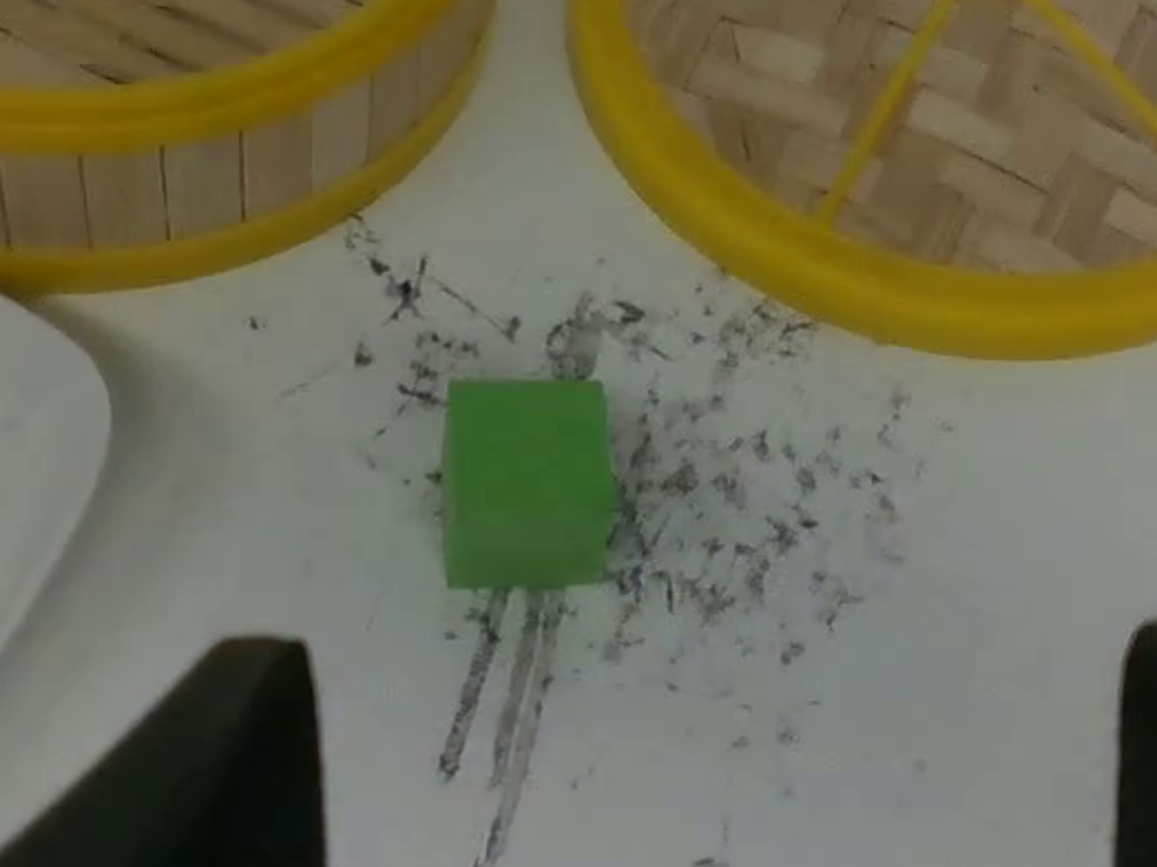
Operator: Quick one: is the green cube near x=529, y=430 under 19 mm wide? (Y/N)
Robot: N
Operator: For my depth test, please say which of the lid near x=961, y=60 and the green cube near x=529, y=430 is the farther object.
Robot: the lid
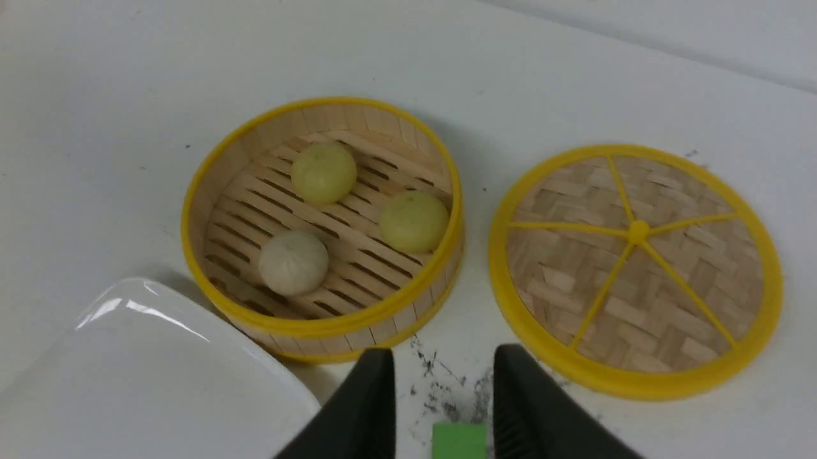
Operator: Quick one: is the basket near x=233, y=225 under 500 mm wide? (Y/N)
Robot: Y
